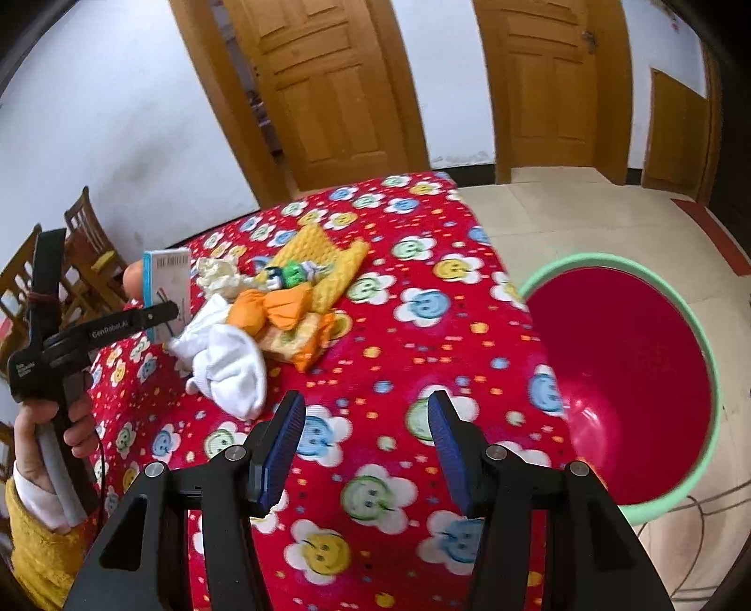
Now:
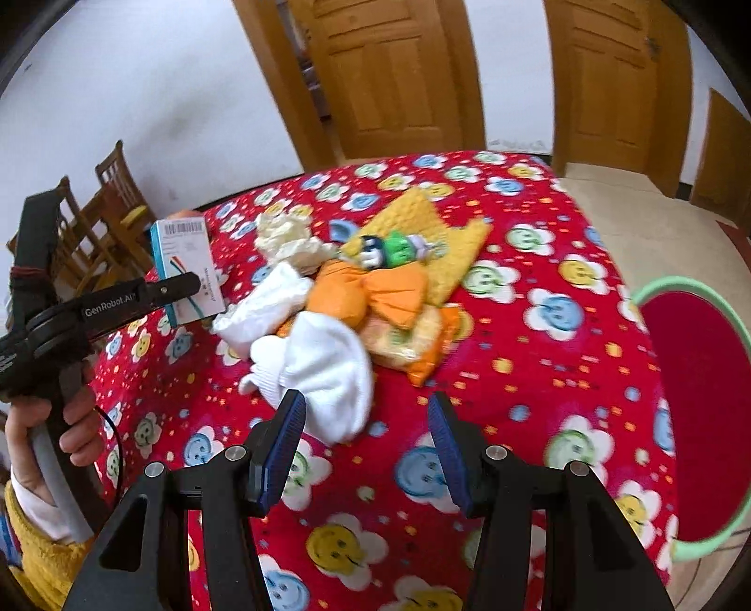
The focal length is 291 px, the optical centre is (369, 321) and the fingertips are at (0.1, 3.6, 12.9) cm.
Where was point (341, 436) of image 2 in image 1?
[246, 410]
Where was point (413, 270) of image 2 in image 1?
[300, 288]
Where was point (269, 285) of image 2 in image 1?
[205, 313]
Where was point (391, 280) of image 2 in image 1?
[280, 297]
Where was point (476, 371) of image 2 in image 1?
[350, 358]
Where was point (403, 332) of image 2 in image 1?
[289, 334]
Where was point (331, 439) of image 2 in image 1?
[242, 413]
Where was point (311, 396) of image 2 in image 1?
[223, 383]
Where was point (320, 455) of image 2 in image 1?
[242, 431]
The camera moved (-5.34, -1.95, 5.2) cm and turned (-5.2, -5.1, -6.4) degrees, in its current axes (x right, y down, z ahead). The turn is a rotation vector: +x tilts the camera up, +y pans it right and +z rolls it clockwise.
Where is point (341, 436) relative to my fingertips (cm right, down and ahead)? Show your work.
Same point in image 1: (246, 410)
Lens distortion: too large to triangulate
Depth ≈ 12.4 cm
Right of the camera ≈ -1.3 cm
Down from the camera ≈ 5.2 cm
From the fingertips = (right, down, depth) − fingertips = (-1.3, 5.2, 12.4) − (0.1, 3.6, 12.9) = (-1.4, 1.6, -0.5) cm
Between the fingers? maybe
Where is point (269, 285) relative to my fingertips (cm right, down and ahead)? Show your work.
Same point in image 1: (205, 313)
Lens distortion: too large to triangulate
Depth ≈ 18.3 cm
Right of the camera ≈ -6.6 cm
Down from the camera ≈ -2.4 cm
From the fingertips = (right, down, depth) − fingertips = (-6.6, -2.4, 18.3) − (0.1, 3.6, 12.9) = (-6.7, -6.0, 5.4) cm
Between the fingers? no
